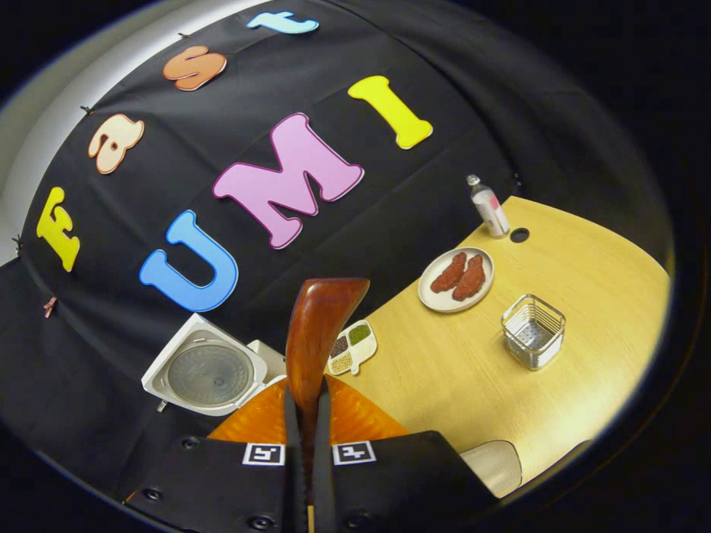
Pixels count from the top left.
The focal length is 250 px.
Depth estimate for pixel <369, 359>, please. No need to be exact. Write numbers in words. Answer: twenty-three inches
the depth at pixel <189, 322>? No need to be exact. Write numbers in words. Answer: fifteen inches
What is the depth value of pixel <417, 331>? No need to be exact. Write numbers in words. Answer: twenty-three inches
